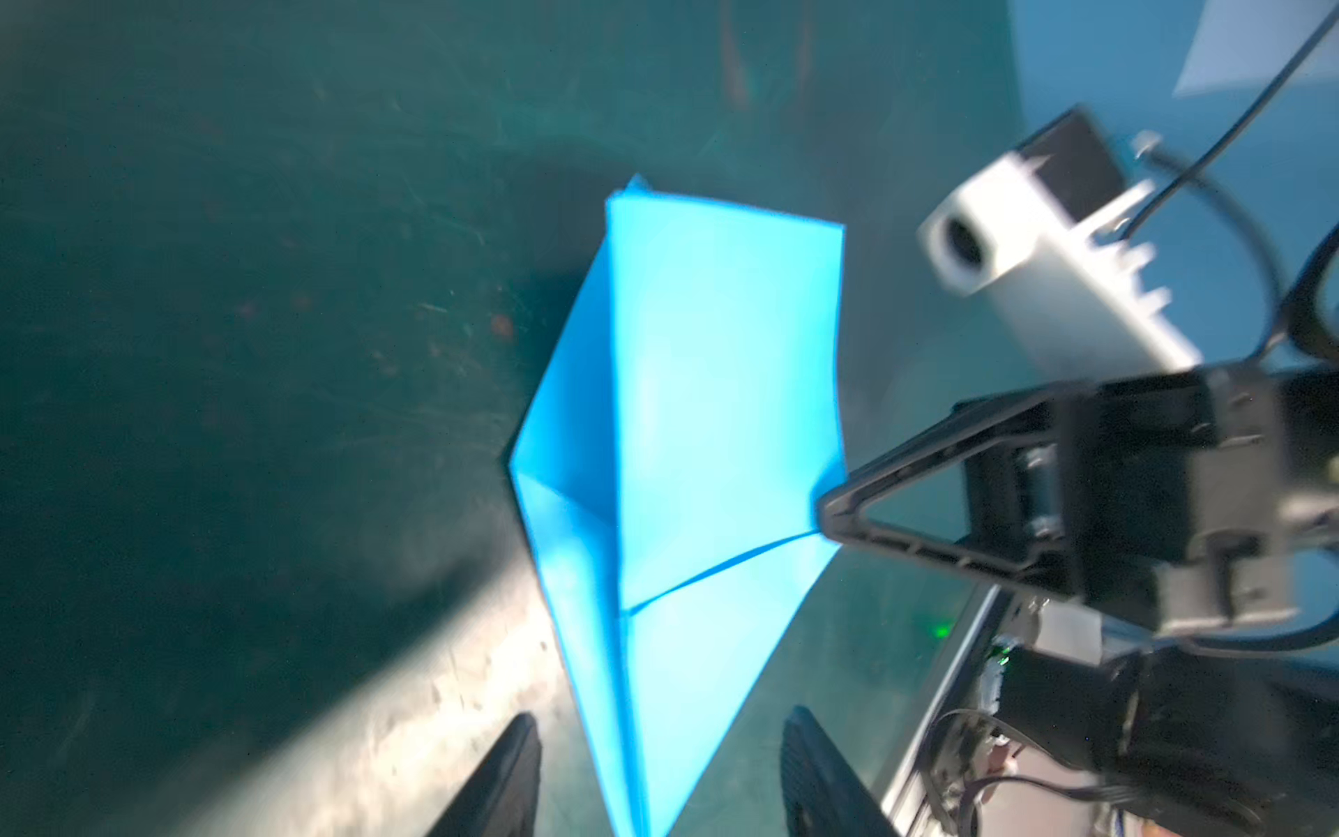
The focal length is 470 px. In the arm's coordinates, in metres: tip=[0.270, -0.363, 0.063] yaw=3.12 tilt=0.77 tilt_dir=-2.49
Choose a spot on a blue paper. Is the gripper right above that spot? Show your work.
Blue paper: at (676, 457)
Where the gripper would land: (547, 617)
Offset right in the image ≈ 0.025 m
Offset up in the image ≈ 0.045 m
Image right, in the arm's axes = (cos(yaw), sin(yaw)) = (cos(3.12), sin(3.12)) = (-1.000, 0.022)
Image up, in the arm's axes = (-sin(yaw), cos(yaw)) = (-0.022, -1.000)
Move = offset right * image right + offset up * image up = 0.025 * (-1.000, 0.022) + 0.045 * (-0.022, -1.000) = (-0.026, -0.044) m
Goal = tip + move = (0.270, -0.363) + (-0.026, -0.044) = (0.244, -0.407) m
Length of the move = sqrt((-0.026)^2 + (-0.044)^2) = 0.051 m
Lined up (within 0.02 m)? 0.051 >= 0.02, so no
